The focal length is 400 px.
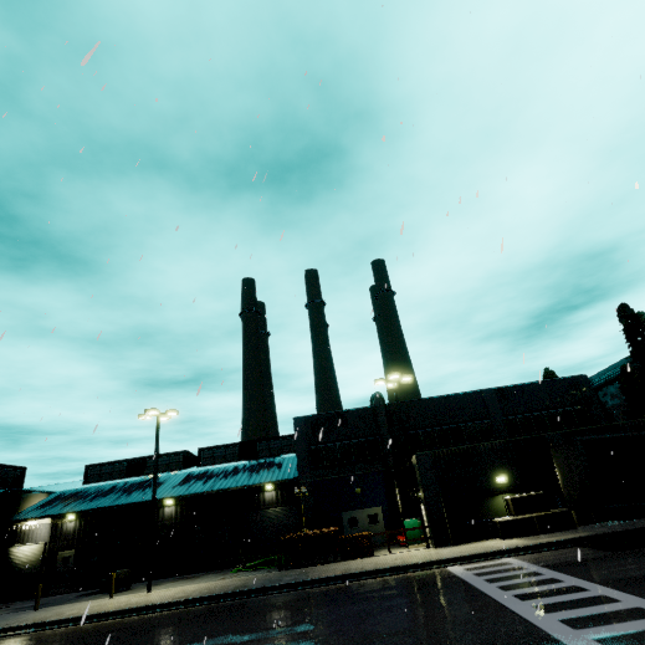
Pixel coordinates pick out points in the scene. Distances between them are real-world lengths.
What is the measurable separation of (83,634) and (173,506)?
23885mm

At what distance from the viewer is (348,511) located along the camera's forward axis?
3018 centimetres

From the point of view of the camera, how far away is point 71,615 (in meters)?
18.4

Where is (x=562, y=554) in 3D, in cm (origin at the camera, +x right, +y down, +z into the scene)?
(976, 950, 1591)

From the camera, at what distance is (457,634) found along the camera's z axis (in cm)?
886

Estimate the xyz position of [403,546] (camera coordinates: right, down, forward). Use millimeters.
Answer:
(5390, 14892, 26198)

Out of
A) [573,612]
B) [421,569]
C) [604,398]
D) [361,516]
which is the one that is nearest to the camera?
[573,612]

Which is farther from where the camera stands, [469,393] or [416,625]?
[469,393]

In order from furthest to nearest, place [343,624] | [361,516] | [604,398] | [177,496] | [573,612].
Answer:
[604,398] → [177,496] → [361,516] → [343,624] → [573,612]

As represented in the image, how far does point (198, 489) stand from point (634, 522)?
29.7 metres

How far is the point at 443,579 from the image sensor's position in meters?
14.8

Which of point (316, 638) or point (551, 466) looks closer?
point (316, 638)

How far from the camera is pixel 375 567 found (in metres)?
18.4

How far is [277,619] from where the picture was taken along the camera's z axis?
12839 mm

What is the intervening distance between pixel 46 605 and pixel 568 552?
29408 millimetres

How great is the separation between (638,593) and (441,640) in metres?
5.29

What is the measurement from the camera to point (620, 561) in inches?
522

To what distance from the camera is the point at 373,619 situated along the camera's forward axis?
11.1m

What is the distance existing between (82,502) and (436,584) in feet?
107

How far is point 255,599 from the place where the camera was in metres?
16.8

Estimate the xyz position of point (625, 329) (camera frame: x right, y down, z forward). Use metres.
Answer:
(23.27, 0.72, 29.78)

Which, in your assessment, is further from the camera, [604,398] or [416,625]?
[604,398]

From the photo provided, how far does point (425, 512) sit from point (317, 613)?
12.0 m
